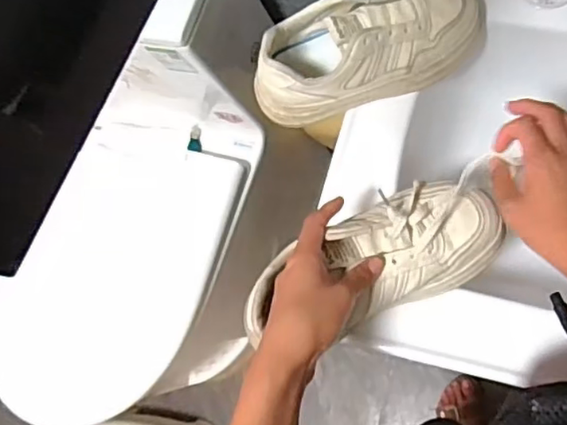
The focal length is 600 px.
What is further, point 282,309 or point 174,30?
point 174,30

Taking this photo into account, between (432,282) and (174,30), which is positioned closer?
(432,282)

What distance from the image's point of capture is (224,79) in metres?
0.826

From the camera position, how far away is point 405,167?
60.8 centimetres

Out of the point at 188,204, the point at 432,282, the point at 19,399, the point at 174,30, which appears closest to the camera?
the point at 432,282

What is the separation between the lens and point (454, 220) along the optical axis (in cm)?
51.2

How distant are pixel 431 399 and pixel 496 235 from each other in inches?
30.50

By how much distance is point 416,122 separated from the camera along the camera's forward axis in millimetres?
609

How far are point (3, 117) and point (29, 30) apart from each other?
0.034 m

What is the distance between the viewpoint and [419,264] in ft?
1.637

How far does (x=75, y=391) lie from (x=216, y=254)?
282mm

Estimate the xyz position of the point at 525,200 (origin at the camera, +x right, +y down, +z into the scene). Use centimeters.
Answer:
(18.1, -0.8, 42.9)

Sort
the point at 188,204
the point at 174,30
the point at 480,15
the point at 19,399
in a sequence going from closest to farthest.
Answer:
the point at 480,15
the point at 174,30
the point at 188,204
the point at 19,399

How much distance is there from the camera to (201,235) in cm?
91.3

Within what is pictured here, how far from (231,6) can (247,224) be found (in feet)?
1.488

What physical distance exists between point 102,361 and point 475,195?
68.6 centimetres

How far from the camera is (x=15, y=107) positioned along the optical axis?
23.6 centimetres

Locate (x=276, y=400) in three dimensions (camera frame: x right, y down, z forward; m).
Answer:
(-0.001, 0.117, 0.407)

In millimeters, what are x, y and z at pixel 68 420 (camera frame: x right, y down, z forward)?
(-296, 293, 1001)

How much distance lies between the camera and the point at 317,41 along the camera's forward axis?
1.950ft

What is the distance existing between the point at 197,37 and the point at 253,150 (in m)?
0.287

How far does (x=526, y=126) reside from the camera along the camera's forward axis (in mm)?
438

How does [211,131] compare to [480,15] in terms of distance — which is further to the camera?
[211,131]
